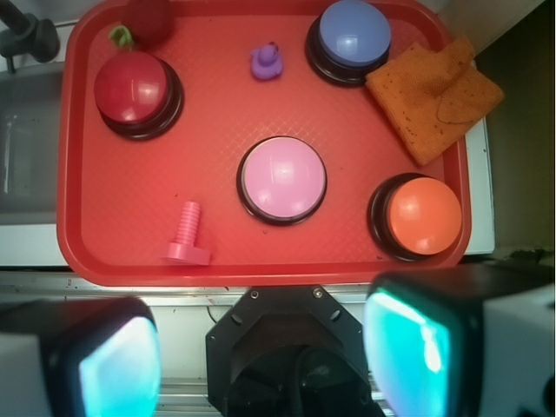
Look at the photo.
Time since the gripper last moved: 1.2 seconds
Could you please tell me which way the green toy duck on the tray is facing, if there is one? The duck is purple, not green.
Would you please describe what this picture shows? A red tray beside a sink holds four round coloured buttons, a pink toy bolt, a small purple duck, a folded orange cloth and a dark red object with a green end, with a gripper in the foreground.
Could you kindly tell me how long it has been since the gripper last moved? 1.2 seconds
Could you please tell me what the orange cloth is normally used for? It is normally used for wiping and cleaning surfaces.
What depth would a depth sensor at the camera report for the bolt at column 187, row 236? The depth is 25.1 centimeters.
